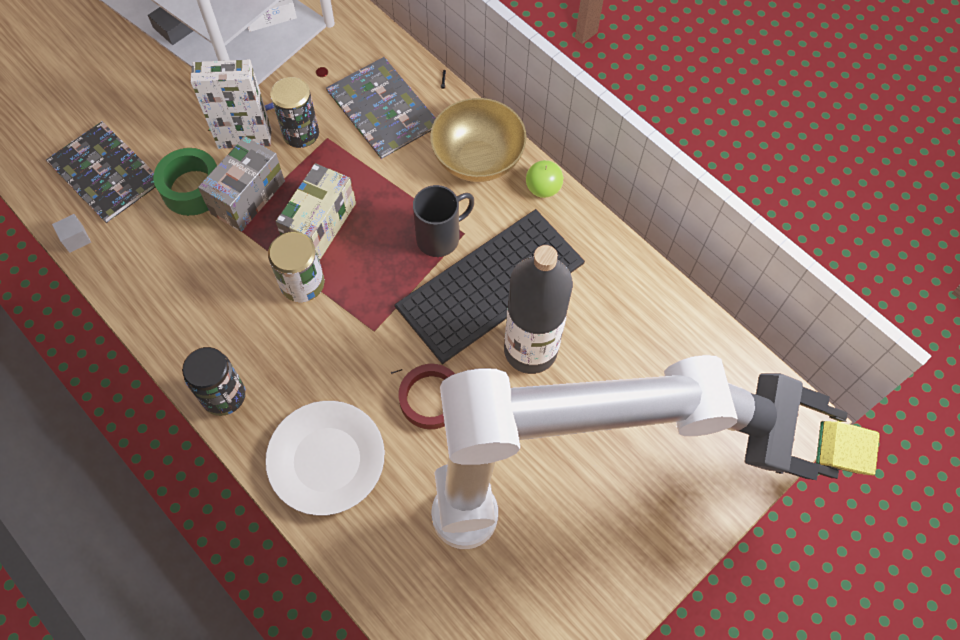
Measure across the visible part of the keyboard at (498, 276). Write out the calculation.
Physical size ≈ 29.9 cm
Opposite edges: (418, 334), (559, 234)
Apparent size = √((559 - 418)² + (334 - 234)²) = 173 px
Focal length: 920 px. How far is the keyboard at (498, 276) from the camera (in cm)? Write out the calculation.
Distance from the camera = focal length · physical size / apparent size = 920 · 29.9 / 173 = 159.0 cm
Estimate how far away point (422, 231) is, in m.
1.502
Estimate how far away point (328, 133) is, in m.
1.673
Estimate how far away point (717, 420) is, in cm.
112.8
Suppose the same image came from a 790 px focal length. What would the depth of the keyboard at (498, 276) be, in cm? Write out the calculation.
Distance from the camera = focal length · physical size / apparent size = 790 · 29.9 / 173 = 136.5 cm
